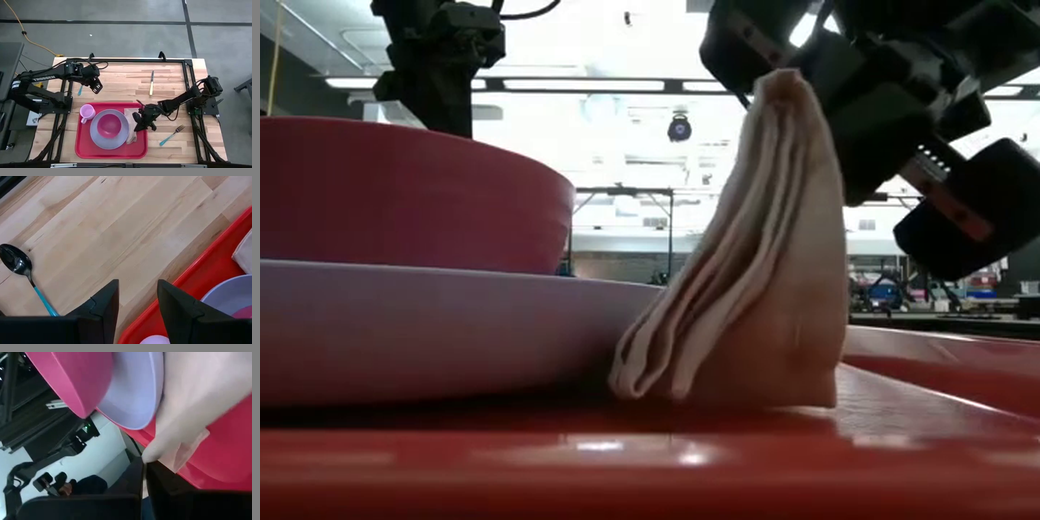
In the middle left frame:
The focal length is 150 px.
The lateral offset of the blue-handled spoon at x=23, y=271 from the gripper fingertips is 20.4 centimeters left.
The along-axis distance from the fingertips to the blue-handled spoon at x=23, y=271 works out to 15.9 centimeters.
